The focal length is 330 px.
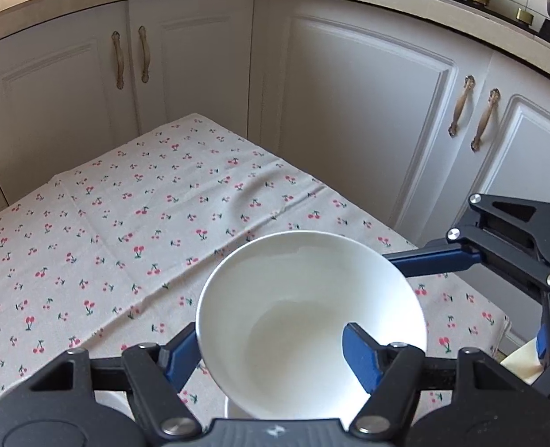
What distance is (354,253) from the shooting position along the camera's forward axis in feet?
0.60

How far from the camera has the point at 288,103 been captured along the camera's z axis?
0.91 m

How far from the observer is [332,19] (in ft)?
2.21

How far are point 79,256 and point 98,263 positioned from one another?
0.03 meters

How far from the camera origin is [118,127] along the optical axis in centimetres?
72.6

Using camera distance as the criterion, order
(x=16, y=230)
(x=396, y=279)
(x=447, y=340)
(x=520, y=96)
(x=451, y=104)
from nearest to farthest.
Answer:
(x=396, y=279), (x=447, y=340), (x=16, y=230), (x=520, y=96), (x=451, y=104)

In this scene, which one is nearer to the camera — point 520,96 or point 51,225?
point 51,225

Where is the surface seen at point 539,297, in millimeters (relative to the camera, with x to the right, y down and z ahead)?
(121, 31, 112)

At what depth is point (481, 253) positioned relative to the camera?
0.14m

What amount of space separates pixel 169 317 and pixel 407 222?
0.69m

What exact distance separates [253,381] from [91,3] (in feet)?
2.25

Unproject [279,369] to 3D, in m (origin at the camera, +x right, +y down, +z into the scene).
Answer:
(0.002, 0.074, 0.158)

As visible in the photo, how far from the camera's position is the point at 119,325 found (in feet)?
0.91

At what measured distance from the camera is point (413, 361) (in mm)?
86

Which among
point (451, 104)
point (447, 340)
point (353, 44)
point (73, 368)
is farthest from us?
point (353, 44)

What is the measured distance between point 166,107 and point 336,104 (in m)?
0.44

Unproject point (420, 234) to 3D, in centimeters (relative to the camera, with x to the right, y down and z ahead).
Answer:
(37.6, 2.2, 79.4)

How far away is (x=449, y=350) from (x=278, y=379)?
0.706ft

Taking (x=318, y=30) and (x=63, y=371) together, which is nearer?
(x=63, y=371)

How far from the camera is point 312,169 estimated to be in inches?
38.42

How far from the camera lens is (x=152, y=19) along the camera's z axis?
0.61 metres

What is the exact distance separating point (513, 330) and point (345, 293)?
2.657 ft

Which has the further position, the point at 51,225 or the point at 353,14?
the point at 353,14
